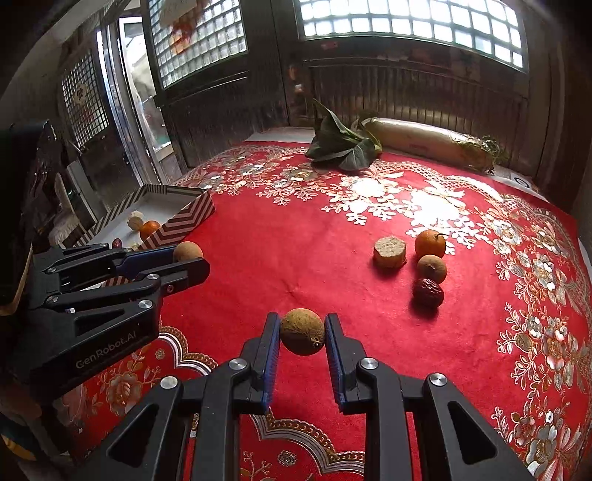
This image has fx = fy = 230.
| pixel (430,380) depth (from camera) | 2.5 inches. |
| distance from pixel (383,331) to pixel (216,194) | 12.6 inches. |
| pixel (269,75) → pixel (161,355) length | 30.9 inches. |
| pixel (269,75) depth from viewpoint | 21.4 inches. |
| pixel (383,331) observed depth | 6.3 inches. |
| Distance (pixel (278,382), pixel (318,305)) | 2.7 inches. |
